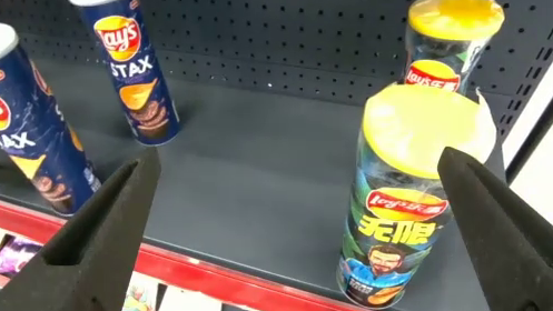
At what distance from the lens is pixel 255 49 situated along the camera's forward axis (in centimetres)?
53.8

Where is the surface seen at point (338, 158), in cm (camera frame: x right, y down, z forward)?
(8.0, 0.4, 47.5)

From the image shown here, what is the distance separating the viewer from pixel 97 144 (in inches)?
20.54

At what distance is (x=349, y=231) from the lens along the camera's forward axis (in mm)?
275

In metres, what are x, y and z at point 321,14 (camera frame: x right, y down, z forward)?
(0.056, -0.176, 0.474)

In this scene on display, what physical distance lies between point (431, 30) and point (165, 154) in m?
0.349

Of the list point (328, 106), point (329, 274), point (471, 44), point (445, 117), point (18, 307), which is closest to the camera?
point (18, 307)

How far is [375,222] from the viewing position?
24.0 cm

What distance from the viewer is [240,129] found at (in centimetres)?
52.6

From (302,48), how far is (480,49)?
10.21 inches

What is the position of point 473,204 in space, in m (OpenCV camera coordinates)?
(0.058, 0.015, 0.109)

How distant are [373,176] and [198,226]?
250 mm

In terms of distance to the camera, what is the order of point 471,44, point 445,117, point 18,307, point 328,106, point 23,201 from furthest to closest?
1. point 328,106
2. point 23,201
3. point 471,44
4. point 445,117
5. point 18,307

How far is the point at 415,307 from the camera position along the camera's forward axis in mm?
330

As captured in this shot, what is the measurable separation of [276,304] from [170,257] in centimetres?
12.2

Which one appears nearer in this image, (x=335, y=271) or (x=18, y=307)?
(x=18, y=307)

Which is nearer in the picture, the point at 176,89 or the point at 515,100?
the point at 515,100

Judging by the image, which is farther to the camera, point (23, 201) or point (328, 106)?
point (328, 106)

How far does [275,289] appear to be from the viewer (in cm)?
35.6

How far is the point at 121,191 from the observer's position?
10.2 centimetres

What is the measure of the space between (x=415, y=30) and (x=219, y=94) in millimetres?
350

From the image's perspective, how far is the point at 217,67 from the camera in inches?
22.81

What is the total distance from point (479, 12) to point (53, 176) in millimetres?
413
